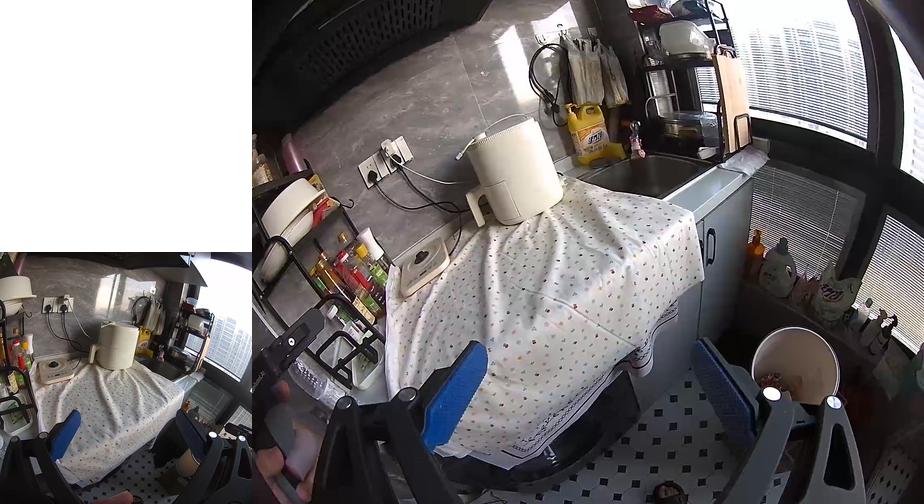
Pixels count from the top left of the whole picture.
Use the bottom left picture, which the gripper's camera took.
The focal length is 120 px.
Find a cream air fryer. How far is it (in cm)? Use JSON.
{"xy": [117, 345], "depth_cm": 60.6}
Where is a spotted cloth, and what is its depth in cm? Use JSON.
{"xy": [108, 400], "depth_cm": 46.0}
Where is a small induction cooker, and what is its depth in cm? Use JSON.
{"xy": [56, 373], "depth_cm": 50.6}
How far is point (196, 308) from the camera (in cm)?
83.3
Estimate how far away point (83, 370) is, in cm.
61.5
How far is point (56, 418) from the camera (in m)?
0.327
